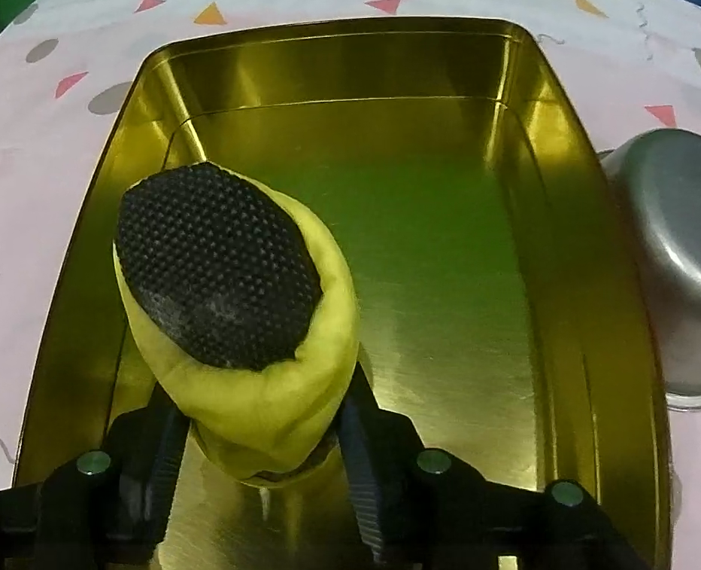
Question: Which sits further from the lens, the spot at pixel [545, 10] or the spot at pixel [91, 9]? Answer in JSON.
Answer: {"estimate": "spot at pixel [91, 9]"}

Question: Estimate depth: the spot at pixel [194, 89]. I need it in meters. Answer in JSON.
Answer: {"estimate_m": 0.201}

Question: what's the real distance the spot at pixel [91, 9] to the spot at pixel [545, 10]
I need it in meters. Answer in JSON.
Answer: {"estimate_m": 0.365}

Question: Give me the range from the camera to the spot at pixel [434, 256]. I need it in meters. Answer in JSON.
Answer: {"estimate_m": 0.180}

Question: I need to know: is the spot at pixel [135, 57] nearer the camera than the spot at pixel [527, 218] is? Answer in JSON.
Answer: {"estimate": false}

